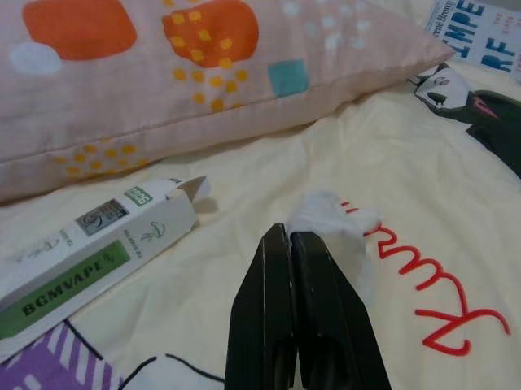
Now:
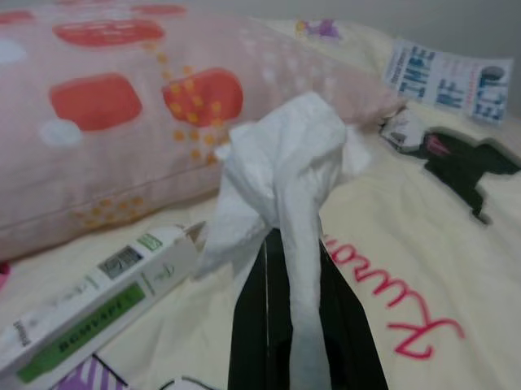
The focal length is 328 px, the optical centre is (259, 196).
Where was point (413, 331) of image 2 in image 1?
[447, 321]
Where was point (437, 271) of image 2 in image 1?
[479, 252]
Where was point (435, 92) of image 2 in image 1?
[482, 52]
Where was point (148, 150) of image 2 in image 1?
[142, 90]
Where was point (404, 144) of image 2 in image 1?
[443, 105]
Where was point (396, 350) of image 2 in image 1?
[425, 343]
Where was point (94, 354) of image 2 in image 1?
[65, 320]
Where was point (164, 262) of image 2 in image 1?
[152, 220]
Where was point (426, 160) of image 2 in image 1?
[470, 124]
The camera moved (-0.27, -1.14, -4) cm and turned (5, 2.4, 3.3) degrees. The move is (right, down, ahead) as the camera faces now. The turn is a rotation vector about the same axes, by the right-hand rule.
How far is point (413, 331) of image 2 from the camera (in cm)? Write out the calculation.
Same point in image 1: (447, 321)
Lens distortion: small
Without the rotation = (447, 321) rotated by (-5, -2.4, -3.3) degrees = (443, 341)
Disparity in x = 443 − 413 = 30 px
Pixels from centre = 443 − 259 = 184 px
Depth = (focal length × move right − pixels from centre × move ahead) / disparity = (328 × (-0.27) − 184 × (-4)) / 30 = (-88.56 − (-736)) / 30 = 647.44 / 30 = 21.6 cm
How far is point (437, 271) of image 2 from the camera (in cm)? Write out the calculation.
Same point in image 1: (479, 252)
Lens distortion: small
Without the rotation = (479, 252) rotated by (-5, -2.4, -3.3) degrees = (467, 268)
Disparity in x = 467 − 437 = 30 px
Pixels from centre = 467 − 259 = 208 px
Depth = (focal length × move right − pixels from centre × move ahead) / disparity = (328 × (-0.27) − 208 × (-4)) / 30 = (-88.56 − (-832)) / 30 = 743.44 / 30 = 24.8 cm
